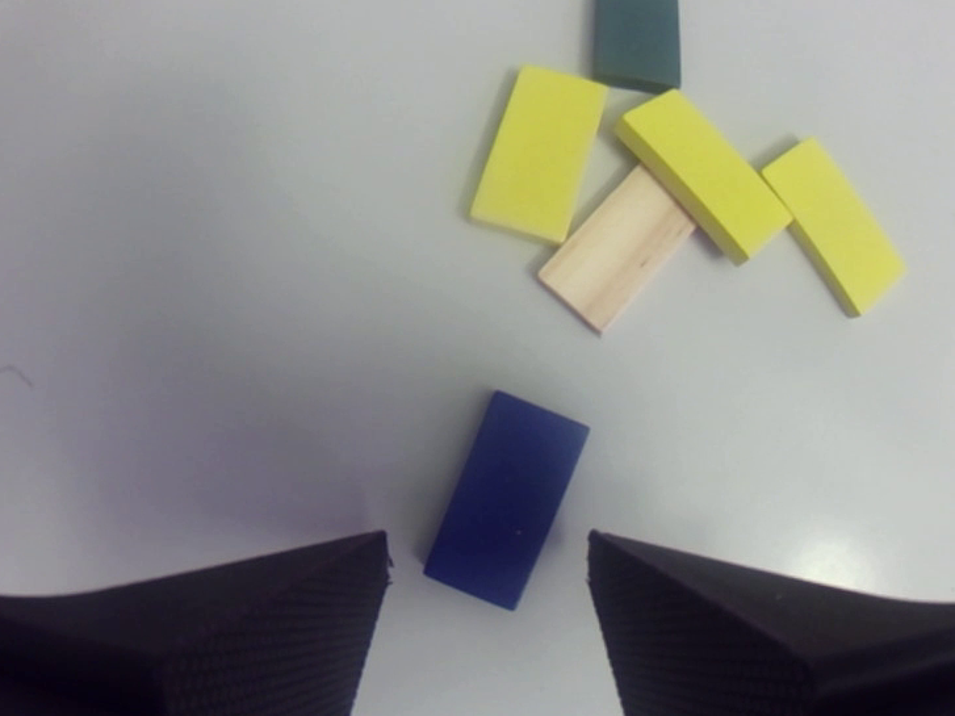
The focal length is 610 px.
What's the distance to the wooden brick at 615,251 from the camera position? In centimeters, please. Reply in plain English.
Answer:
The camera sees the wooden brick at 615,251 at a depth of 12.4 centimeters.
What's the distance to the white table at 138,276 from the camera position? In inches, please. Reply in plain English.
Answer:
From where the picture was taken, the white table at 138,276 is about 5.1 inches away.
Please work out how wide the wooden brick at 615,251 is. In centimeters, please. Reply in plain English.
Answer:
The wooden brick at 615,251 has a width of 1.9 centimeters.
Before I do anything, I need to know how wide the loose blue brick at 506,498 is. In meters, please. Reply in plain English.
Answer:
The span of the loose blue brick at 506,498 from edge to edge is 0.021 meters.
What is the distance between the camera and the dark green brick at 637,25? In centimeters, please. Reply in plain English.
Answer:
The range from the camera to the dark green brick at 637,25 is 12.6 centimeters.
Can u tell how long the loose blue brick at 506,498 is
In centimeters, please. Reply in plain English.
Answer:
In the real world, the longest dimension of the loose blue brick at 506,498 is about 4.1 centimeters.
